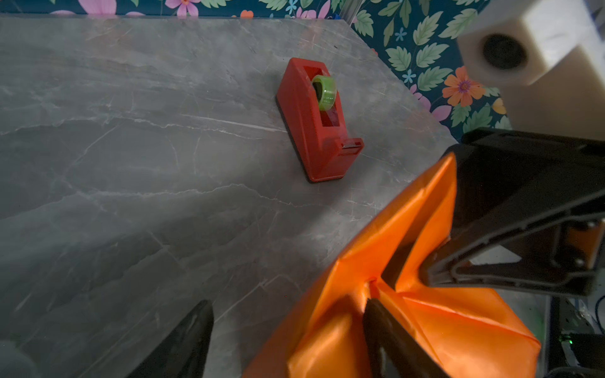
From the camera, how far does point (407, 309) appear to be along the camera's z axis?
0.097 metres

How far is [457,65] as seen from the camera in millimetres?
509

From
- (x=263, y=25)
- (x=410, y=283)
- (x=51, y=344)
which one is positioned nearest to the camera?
(x=410, y=283)

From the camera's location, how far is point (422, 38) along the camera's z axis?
535 mm

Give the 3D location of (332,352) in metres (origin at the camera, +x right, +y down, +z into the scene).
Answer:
(0.016, 0.060, 0.084)

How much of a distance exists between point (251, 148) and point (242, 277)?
0.149m

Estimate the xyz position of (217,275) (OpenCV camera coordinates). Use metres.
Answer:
(-0.070, 0.074, 0.197)

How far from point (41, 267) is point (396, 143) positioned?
0.490 metres

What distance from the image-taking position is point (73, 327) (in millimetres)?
149

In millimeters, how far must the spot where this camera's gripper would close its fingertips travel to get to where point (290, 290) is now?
127

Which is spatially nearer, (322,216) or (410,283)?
(410,283)

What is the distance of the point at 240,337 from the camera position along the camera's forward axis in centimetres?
18.2

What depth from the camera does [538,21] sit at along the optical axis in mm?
79

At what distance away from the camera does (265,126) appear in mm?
306

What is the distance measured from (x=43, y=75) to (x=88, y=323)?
0.802 ft

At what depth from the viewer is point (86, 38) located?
0.264m

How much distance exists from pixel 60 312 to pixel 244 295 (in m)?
0.129

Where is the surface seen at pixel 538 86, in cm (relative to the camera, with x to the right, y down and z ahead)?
(12.2, -4.8, 10.4)

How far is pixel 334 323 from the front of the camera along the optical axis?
0.087 meters

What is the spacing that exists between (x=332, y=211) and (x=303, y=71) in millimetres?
177

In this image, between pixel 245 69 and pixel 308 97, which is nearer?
pixel 308 97

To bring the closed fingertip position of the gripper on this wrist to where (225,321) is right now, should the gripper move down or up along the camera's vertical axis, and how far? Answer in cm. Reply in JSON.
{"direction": "down", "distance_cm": 5.6}

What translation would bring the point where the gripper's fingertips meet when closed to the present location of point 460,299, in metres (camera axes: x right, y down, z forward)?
(0.087, 0.003, 0.015)

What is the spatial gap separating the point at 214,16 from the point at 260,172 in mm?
319

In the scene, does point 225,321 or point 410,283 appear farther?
point 225,321

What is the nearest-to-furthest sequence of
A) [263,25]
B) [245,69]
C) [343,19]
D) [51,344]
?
[51,344]
[245,69]
[263,25]
[343,19]

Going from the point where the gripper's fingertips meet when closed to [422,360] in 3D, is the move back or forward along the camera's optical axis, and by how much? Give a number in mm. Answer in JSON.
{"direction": "back", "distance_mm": 34}
